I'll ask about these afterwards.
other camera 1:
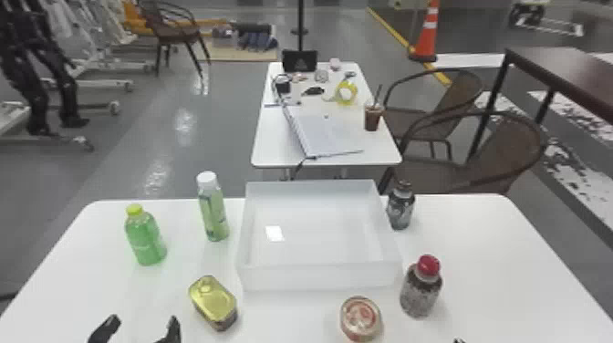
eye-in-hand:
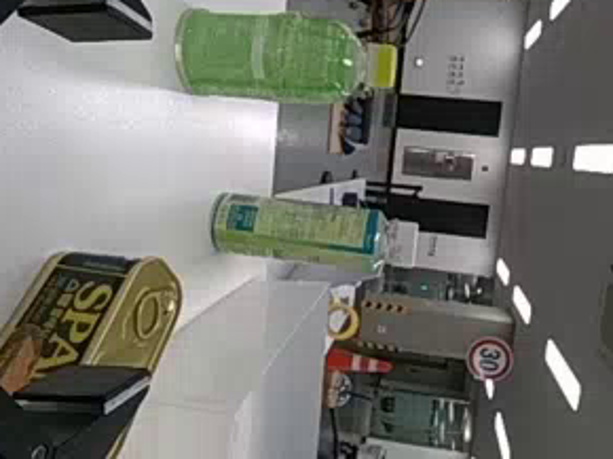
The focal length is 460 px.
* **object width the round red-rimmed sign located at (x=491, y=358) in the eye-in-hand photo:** 1.5 feet.
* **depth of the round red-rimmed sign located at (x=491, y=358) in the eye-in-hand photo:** 15.3 feet.
